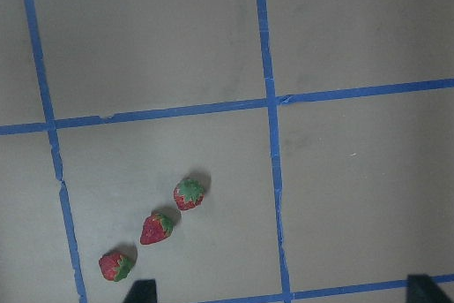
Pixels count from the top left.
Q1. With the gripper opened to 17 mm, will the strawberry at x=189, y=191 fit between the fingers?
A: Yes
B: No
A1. B

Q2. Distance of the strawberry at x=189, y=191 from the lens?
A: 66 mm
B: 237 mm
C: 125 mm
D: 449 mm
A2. D

